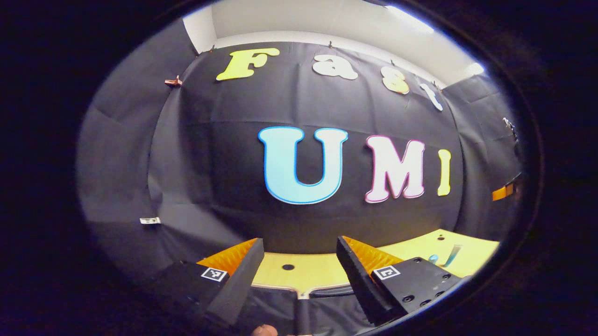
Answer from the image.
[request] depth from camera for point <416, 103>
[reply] That's 0.612 metres.
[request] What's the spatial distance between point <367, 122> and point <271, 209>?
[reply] approx 0.543 metres
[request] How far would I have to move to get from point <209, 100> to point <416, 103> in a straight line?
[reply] approx 1.093 metres
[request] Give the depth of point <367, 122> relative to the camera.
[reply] Around 0.558 metres.
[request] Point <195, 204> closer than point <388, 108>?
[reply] Yep
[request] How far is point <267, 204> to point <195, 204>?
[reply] roughly 0.297 metres
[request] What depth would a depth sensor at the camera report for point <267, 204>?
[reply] Depth: 0.521 metres.
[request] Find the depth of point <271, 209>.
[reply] The depth is 0.524 metres.
